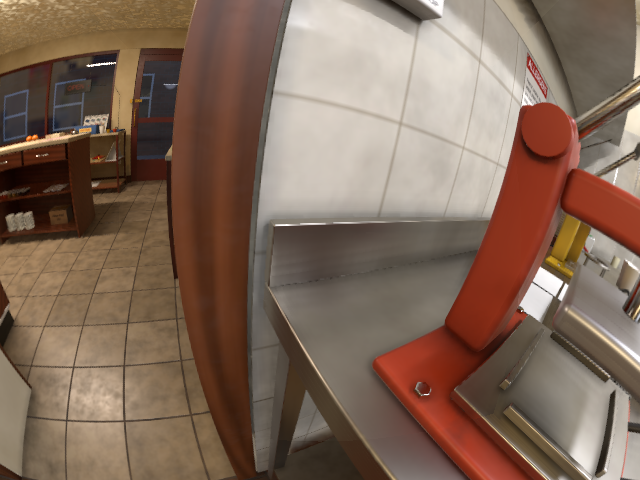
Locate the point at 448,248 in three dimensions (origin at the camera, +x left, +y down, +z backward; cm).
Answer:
(-22.0, 1.5, -40.1)

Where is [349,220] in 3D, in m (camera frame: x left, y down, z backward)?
(-0.032, -0.021, -0.272)

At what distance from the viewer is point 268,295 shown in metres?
0.256

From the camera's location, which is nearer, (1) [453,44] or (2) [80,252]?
(1) [453,44]

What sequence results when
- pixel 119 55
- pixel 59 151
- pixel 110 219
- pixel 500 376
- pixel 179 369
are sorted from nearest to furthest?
pixel 500 376 → pixel 179 369 → pixel 59 151 → pixel 110 219 → pixel 119 55

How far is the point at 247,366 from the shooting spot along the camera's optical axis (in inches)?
12.11

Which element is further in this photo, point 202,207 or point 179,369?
point 179,369

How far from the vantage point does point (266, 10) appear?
0.460 feet

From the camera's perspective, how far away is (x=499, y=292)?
16.5cm

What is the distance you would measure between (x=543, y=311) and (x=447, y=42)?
1.364ft

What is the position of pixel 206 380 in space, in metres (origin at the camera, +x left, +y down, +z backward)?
(0.152, 0.188, -0.285)

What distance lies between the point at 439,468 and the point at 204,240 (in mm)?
250

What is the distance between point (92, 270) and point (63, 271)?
0.282m

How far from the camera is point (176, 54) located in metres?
2.738

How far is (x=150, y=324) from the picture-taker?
113.6 cm

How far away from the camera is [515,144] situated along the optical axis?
144 millimetres

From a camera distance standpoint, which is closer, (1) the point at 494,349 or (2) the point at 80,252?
(1) the point at 494,349

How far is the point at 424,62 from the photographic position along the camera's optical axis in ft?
0.780

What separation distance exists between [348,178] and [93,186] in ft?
13.336

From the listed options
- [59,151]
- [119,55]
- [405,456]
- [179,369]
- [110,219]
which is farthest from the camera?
[119,55]

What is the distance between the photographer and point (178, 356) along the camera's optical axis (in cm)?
101.8

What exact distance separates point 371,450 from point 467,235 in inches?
16.12

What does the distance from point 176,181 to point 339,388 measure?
0.197 metres
